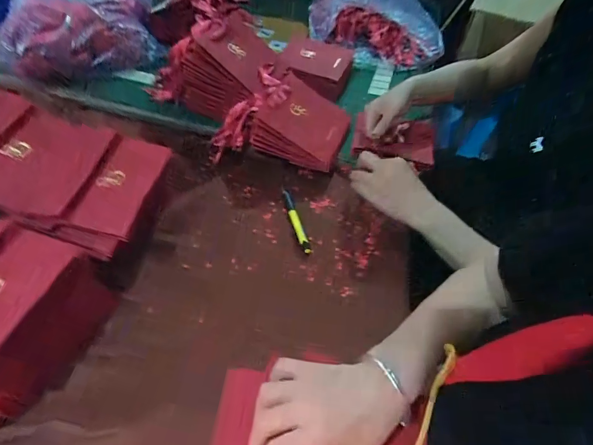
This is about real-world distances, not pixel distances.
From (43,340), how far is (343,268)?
0.344m

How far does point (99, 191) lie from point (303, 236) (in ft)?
0.873

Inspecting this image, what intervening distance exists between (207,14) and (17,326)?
0.702 meters

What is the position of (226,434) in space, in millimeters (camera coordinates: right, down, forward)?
(-67, 202, 327)

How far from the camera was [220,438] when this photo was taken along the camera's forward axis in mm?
326

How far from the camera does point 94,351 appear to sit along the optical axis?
1.230 feet

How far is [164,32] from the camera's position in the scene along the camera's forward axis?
892 mm

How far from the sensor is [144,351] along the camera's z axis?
0.392 meters

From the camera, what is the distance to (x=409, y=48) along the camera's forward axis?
2.882 feet

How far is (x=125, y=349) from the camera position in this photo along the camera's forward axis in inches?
15.19

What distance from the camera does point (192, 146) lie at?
63.5 cm

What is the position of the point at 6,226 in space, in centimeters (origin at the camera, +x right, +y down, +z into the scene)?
(-29.4, 0.4, 34.8)

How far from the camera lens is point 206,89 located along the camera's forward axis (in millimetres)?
598

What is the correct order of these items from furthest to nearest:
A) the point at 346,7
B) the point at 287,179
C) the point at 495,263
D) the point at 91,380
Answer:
the point at 346,7 > the point at 287,179 > the point at 91,380 > the point at 495,263

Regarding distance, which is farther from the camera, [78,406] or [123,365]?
[123,365]

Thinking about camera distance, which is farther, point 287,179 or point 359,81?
point 359,81

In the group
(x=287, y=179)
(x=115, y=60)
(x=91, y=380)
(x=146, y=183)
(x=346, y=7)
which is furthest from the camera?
(x=346, y=7)

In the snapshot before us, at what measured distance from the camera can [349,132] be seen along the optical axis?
2.076 feet

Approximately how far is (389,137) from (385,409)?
445mm

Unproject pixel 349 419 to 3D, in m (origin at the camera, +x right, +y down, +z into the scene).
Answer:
(0.040, 0.151, 0.264)

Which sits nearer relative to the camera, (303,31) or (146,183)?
(146,183)

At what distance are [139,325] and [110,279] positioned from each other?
2.47 inches

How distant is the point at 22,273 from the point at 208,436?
24.8cm
